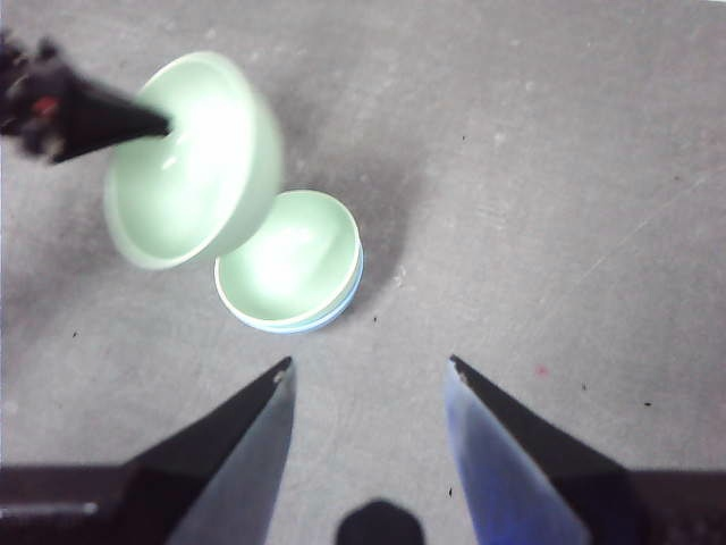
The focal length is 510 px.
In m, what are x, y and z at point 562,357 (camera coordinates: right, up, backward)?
(0.170, -0.077, -0.461)

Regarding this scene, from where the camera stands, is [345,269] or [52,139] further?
[345,269]

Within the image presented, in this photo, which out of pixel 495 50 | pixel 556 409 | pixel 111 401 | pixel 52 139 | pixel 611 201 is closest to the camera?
pixel 52 139

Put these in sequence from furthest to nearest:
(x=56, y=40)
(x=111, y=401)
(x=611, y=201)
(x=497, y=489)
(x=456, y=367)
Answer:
(x=56, y=40)
(x=611, y=201)
(x=111, y=401)
(x=456, y=367)
(x=497, y=489)

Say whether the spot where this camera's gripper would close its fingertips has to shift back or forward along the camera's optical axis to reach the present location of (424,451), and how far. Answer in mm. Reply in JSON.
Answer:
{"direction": "forward", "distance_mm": 303}

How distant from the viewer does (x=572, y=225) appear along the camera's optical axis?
1.695ft

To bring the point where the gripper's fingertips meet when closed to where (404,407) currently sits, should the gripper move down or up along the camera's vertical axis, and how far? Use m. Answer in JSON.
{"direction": "down", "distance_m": 0.095}

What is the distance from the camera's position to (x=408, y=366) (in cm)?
46.8

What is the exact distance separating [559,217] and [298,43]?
1.293 ft

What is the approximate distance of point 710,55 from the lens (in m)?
0.597

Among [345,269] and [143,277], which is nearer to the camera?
[345,269]

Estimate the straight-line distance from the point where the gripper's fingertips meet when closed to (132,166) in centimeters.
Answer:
33.5

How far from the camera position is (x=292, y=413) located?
0.398 feet

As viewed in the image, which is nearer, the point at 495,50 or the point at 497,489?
the point at 497,489

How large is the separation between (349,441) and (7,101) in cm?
35.2

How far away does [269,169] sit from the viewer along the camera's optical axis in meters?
0.348

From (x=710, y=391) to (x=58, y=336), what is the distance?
60.4cm

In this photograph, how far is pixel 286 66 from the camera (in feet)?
2.104

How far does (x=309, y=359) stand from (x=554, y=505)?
416 mm

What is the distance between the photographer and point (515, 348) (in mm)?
467

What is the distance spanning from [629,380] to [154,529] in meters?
0.465

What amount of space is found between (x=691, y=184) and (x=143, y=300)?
1.869 feet

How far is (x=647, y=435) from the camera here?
427 millimetres

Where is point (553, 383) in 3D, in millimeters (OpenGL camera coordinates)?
(159, -99, -452)

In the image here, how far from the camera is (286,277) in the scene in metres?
0.515

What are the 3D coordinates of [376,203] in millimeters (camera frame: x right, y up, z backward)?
(4, 72, -545)

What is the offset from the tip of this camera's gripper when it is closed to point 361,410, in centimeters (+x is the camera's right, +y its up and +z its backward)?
(-0.9, -9.9, -32.2)
